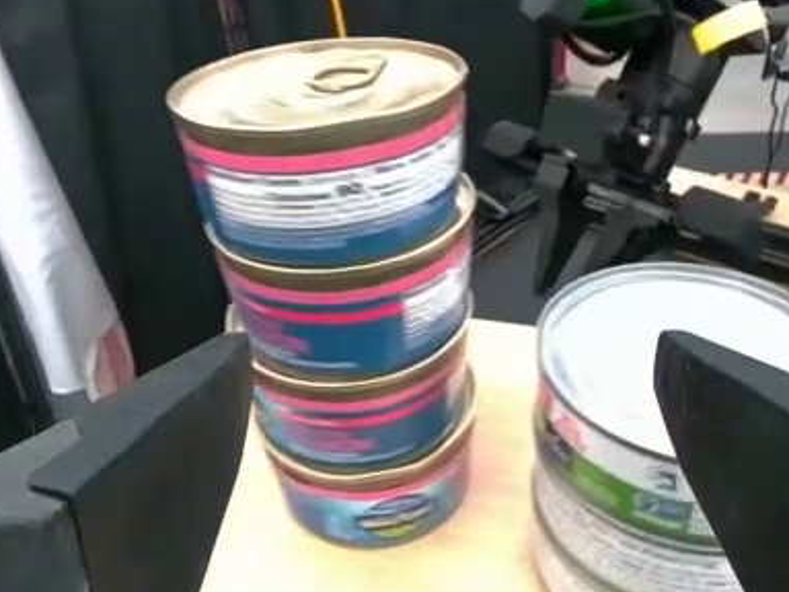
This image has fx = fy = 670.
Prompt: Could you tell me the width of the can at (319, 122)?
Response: Best guess: 7.8 centimetres.

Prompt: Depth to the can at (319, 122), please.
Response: The depth is 16.5 centimetres.

